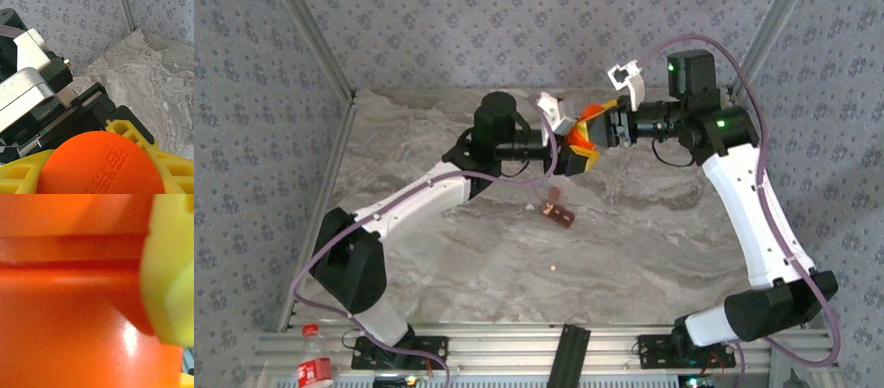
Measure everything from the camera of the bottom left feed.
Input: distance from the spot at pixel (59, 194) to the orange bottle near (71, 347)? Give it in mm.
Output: Best guess: 31mm.
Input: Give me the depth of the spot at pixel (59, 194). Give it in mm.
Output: Somewhere near 41mm.
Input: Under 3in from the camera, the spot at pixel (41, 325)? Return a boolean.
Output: true
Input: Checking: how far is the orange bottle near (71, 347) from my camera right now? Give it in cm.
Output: It's 4.5cm away.
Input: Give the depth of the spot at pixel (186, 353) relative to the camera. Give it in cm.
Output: Depth: 58.3cm.
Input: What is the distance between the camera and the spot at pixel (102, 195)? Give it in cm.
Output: Roughly 4.2cm from the viewpoint.
